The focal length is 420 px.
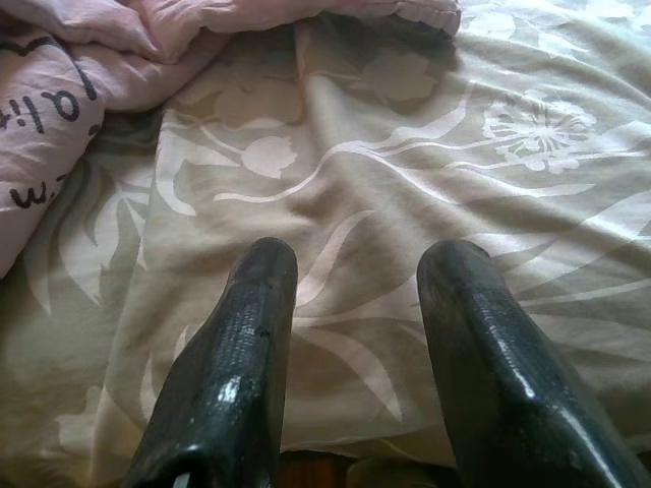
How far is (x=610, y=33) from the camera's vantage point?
24.2 centimetres

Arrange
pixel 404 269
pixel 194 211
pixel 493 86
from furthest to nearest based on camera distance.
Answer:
pixel 493 86 → pixel 194 211 → pixel 404 269

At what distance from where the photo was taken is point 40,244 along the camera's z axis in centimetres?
20.4

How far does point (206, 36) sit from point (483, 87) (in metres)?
0.159

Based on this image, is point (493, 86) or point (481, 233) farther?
point (493, 86)

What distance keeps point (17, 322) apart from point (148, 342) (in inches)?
2.54

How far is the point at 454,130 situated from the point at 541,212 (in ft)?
0.201

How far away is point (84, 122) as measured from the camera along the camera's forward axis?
201 millimetres

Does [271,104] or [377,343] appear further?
[271,104]

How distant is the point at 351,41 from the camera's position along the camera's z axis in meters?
0.236

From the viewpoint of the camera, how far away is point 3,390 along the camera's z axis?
0.191 metres

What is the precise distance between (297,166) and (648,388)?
196mm

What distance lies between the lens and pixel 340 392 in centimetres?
19.1

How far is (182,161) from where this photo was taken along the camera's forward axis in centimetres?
22.1

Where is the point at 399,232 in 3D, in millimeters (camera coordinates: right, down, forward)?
(33, -6, 188)

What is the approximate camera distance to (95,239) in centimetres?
20.7

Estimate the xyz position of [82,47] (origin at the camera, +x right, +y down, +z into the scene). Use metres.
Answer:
(-0.124, -0.101, 0.206)

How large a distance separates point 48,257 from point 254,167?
0.112 m

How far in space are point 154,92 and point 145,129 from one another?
0.071 feet

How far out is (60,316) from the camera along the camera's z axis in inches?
7.69

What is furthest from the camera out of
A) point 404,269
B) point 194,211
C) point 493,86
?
point 493,86

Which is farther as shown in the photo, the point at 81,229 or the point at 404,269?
the point at 81,229

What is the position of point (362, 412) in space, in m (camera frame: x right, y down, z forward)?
(0.017, 0.080, 0.193)
